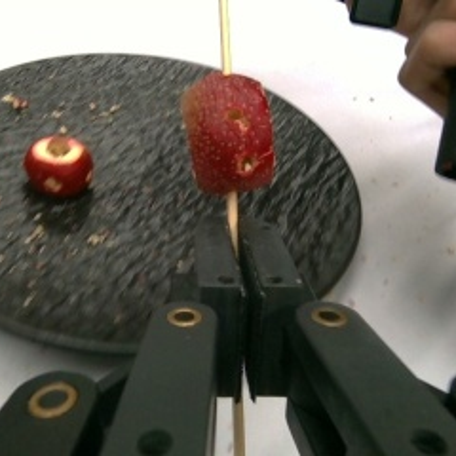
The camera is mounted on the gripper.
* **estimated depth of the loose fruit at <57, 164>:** 6.9 inches
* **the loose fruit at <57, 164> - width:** 1.1 inches
